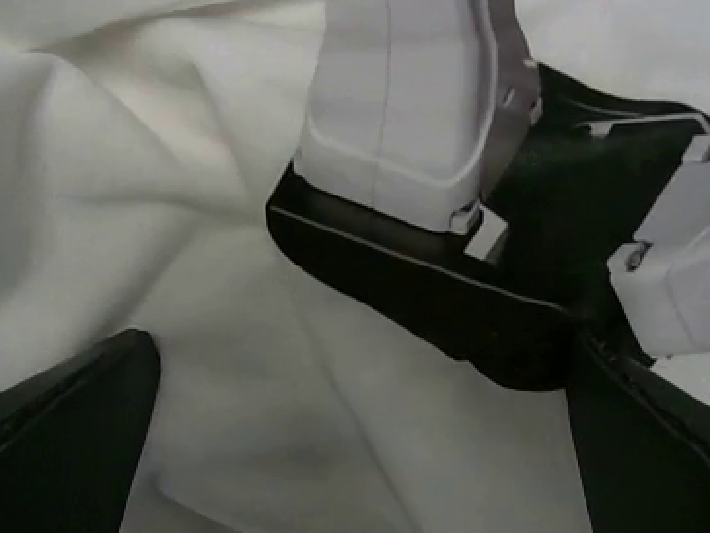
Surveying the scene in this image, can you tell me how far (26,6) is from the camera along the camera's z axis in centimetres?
14.3

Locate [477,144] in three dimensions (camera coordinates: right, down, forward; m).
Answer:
(0.022, -0.021, 0.134)

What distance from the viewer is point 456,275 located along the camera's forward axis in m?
0.134

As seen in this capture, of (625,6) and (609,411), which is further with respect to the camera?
(625,6)

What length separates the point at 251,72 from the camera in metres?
0.140

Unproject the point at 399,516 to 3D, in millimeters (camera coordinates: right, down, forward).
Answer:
(9, 48, 147)

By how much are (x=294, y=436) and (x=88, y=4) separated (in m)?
0.089

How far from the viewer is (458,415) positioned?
146 mm

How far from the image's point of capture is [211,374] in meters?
0.147

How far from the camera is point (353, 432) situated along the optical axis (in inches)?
5.78

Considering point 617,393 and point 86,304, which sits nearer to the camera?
point 617,393

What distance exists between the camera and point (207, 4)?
0.142m

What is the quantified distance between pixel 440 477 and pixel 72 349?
0.243ft

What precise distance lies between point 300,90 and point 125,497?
0.079 meters

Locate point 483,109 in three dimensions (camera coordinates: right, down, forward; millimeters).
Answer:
(23, -28, 134)

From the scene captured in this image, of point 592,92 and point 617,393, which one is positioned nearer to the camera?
point 617,393

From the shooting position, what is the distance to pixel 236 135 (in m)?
0.140

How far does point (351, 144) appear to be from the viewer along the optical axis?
0.136 m

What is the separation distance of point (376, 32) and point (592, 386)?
0.075 meters

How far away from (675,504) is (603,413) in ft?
0.106

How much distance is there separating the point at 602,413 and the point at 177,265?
8.2 centimetres
